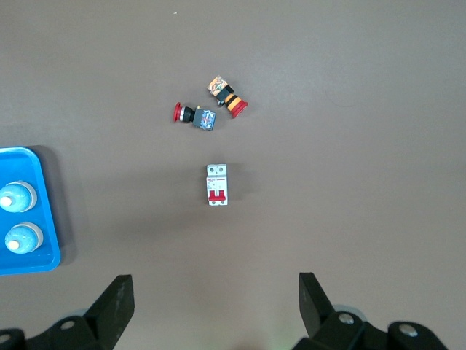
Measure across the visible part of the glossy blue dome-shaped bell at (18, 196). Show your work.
Actual size ~ 6.2 cm
Endpoints: (18, 181), (18, 212)
Apparent size = 212 - 181 = 31 px
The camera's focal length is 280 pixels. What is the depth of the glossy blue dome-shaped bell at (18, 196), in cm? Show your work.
Depth = focal length * actual size / apparent size = 280 * 6.2 / 31 = 56.0 cm
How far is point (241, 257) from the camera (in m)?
0.61
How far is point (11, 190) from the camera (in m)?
0.55
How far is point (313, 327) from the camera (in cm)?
12.2
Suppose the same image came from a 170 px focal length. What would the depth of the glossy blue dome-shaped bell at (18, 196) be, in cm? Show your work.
Depth = focal length * actual size / apparent size = 170 * 6.2 / 31 = 34.0 cm
